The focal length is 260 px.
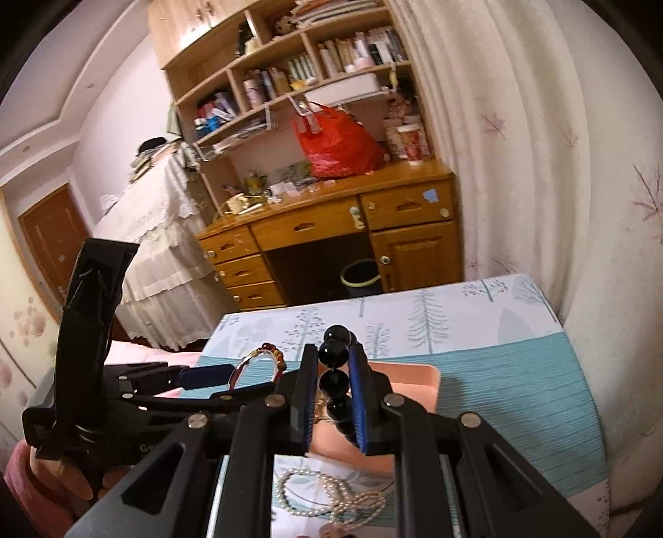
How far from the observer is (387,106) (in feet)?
3.368

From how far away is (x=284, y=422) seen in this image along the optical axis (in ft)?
0.237

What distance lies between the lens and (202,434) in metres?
0.058

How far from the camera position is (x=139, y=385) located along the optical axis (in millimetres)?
131

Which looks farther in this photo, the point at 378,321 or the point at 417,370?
the point at 378,321

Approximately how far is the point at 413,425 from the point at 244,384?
1.245ft

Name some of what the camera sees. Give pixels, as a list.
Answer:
- black bead bracelet (333, 378)

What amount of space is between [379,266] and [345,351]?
0.933 meters

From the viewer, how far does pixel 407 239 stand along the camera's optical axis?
926 millimetres

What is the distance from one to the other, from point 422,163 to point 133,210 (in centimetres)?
170.5

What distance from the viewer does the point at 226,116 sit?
1.026 meters

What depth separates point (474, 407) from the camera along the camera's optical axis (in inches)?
9.32

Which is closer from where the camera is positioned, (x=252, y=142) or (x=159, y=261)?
(x=159, y=261)

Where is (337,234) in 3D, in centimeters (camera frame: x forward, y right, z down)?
(98.0, 2.0, -19.7)

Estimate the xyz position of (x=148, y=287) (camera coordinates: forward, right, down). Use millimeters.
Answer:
(1298, -1157, 12)

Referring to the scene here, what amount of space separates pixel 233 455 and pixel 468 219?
80.7 centimetres

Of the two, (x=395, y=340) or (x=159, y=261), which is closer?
(x=395, y=340)

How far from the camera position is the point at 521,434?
0.600ft
